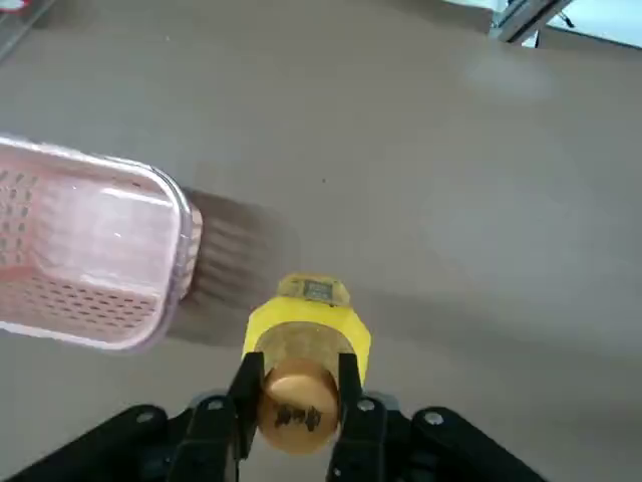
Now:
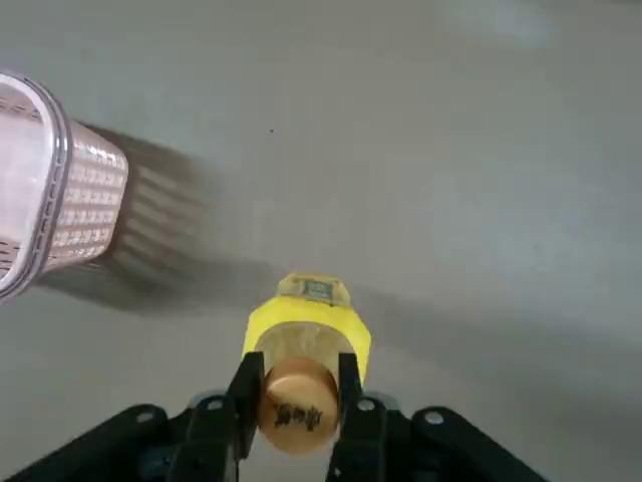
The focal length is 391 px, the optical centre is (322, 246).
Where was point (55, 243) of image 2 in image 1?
[171, 296]
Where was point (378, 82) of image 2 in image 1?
[410, 135]
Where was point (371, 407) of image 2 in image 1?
on the gripper
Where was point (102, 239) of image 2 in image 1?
[187, 284]
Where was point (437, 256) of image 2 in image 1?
[468, 278]
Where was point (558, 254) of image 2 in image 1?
[566, 269]
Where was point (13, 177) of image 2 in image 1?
[100, 234]
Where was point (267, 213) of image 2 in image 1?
[323, 251]
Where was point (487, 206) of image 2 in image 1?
[506, 233]
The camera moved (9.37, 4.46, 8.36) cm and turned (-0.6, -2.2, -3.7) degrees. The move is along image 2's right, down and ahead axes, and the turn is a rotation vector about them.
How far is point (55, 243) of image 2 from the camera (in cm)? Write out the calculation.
Same point in image 1: (171, 296)
Lens distortion: small
Corrected for the turn = (171, 296) rotated by (0.6, 2.2, 3.7) degrees = (185, 282)
Shift in x = 185 - 55 = 130 px
Pixels from centre = 185 - 322 = -137 px
Depth = (focal length × move right - pixels from centre × move ahead) / shift = (391 × 9.37 - (-137) × 8.36) / 130 = (3663.67 - (-1145.32)) / 130 = 4808.99 / 130 = 37.0 cm
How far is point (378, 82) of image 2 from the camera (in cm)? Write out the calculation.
Same point in image 1: (410, 135)
Lens distortion: small
Corrected for the turn = (410, 135) rotated by (0.6, 2.2, 3.7) degrees = (433, 136)
Shift in x = 433 - 378 = 55 px
Pixels from centre = 433 - 322 = 111 px
Depth = (focal length × move right - pixels from centre × move ahead) / shift = (391 × 9.37 - 111 × 8.36) / 55 = (3663.67 - 927.96) / 55 = 2735.71 / 55 = 49.7 cm
